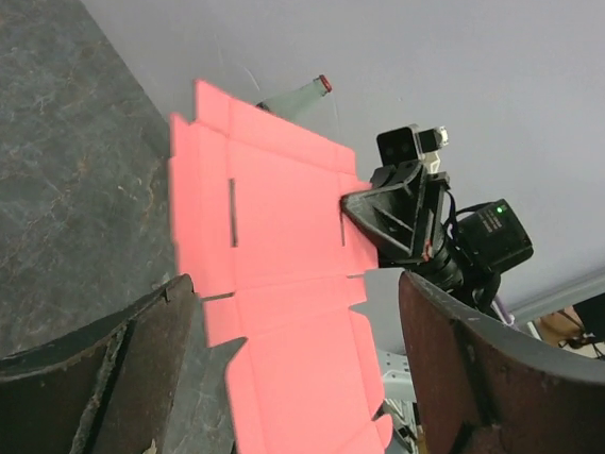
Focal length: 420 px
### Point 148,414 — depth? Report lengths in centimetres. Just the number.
10.4

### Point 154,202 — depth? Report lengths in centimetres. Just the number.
59.1

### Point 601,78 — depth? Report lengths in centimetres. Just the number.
67.8

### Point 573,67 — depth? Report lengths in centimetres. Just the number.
67.6

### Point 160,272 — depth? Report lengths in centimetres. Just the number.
52.8

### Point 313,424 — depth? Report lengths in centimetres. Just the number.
23.4

